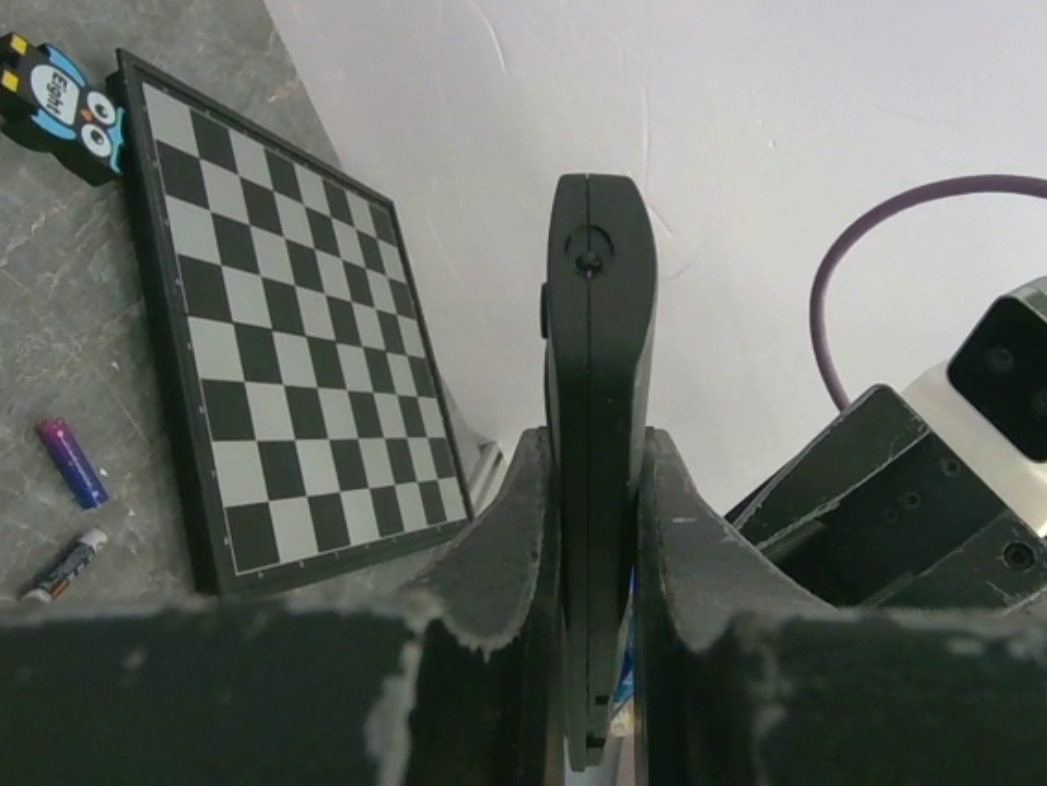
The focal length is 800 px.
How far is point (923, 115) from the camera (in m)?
0.699
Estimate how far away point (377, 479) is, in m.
0.567
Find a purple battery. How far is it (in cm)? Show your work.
Location: (73, 466)
Edges: (46, 420), (97, 504)
Apparent size = sqrt((97 - 46)^2 + (504 - 420)^2) = 98 px
Real size: about 4.3 cm
Depth = focal length * real size / apparent size = 800 * 4.3 / 98 = 35.1 cm
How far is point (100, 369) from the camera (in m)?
0.395
